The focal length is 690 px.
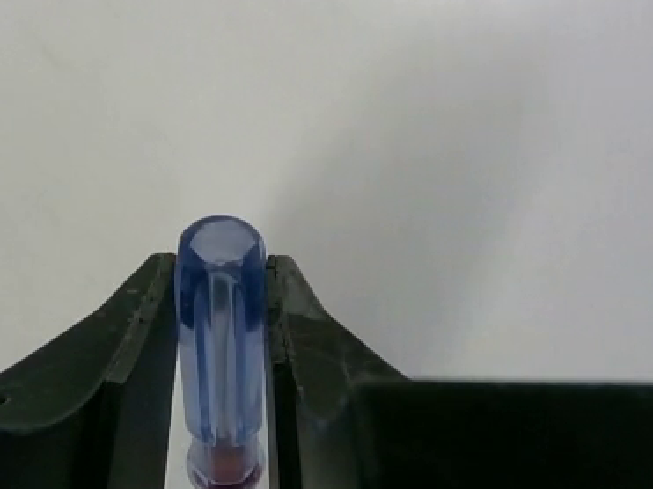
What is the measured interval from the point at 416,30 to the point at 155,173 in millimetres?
122

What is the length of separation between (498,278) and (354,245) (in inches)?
2.23

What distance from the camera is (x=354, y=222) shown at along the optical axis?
0.917 feet

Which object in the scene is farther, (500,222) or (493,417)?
(500,222)

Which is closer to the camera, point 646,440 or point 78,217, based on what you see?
point 646,440

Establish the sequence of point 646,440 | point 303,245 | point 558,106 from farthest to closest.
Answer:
1. point 303,245
2. point 558,106
3. point 646,440

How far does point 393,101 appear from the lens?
264mm

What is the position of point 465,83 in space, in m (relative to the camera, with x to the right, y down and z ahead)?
(0.051, -0.060, 0.258)

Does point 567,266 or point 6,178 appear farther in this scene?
point 6,178

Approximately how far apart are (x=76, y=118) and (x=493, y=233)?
0.18 meters

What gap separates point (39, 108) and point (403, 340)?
187 mm

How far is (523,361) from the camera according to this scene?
283 mm

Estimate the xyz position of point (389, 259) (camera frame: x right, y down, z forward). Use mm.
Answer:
(24, 6, 281)

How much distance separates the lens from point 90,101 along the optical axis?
0.29 metres

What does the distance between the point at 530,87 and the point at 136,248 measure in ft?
0.57

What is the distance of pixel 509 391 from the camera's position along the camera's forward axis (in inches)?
1.48

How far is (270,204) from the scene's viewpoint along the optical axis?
28.4cm

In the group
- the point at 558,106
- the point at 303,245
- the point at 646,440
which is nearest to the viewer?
the point at 646,440

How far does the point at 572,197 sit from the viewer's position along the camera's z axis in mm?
263

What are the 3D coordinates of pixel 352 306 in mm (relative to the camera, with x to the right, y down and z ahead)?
(10, 25, 289)

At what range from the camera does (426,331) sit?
0.941 feet

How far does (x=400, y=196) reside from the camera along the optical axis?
0.897 feet

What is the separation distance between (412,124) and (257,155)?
0.207 feet
